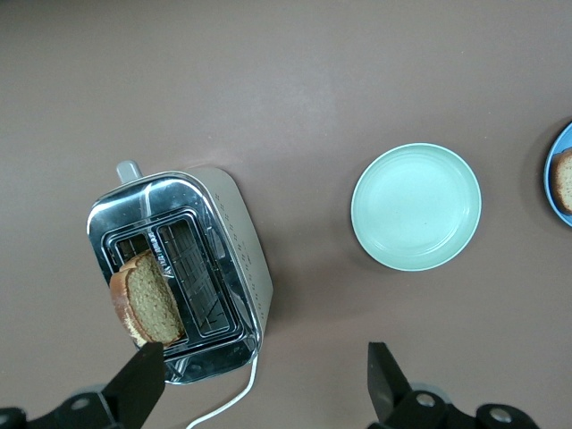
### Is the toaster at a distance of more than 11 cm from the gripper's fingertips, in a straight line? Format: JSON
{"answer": true}

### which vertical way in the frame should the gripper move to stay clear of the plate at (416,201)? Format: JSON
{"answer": "down"}

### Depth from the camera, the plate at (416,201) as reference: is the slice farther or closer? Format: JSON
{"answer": "closer"}

